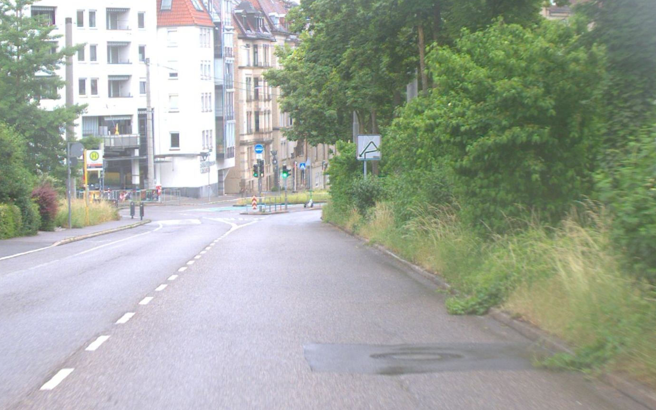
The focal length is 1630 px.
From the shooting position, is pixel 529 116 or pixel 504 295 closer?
pixel 504 295

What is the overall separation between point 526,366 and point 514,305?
5.09 m

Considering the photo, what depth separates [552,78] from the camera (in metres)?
22.7

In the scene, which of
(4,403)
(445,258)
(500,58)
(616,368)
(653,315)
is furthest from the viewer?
(445,258)

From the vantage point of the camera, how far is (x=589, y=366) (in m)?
13.4

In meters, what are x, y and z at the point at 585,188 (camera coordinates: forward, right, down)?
(22.89, 3.59, -0.24)

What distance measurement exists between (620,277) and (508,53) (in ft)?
27.9

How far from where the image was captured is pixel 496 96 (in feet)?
77.6

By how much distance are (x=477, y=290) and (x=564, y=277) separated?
178 inches

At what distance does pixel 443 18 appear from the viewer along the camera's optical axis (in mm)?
38899

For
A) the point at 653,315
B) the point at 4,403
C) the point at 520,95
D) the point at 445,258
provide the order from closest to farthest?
1. the point at 4,403
2. the point at 653,315
3. the point at 520,95
4. the point at 445,258

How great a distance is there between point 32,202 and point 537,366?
4196 centimetres

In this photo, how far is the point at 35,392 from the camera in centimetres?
1200

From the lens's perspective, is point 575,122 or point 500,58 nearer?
point 575,122

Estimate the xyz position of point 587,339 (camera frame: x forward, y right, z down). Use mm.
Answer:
(14568, 2303, 1186)

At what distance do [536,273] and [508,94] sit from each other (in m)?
4.63

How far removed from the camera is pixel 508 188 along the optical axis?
23.2 meters

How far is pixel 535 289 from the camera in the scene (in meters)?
18.2

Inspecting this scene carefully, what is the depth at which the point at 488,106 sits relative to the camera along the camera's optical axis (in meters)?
22.5

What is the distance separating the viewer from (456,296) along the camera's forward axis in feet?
72.7

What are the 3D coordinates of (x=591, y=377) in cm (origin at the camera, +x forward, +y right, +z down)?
(1278, 205, 133)

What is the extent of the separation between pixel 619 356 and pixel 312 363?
2.73 metres

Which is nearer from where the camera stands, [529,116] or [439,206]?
[529,116]
